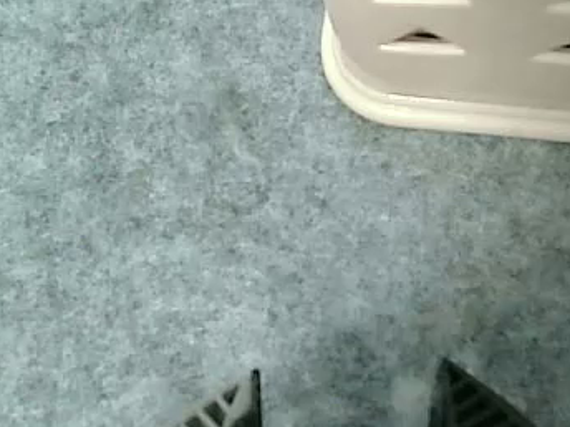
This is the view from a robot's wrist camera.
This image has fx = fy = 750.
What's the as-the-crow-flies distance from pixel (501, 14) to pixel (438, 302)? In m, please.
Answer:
~0.045 metres
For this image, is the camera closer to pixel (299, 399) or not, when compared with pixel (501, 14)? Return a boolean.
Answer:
False
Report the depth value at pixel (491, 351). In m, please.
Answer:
~0.112 metres
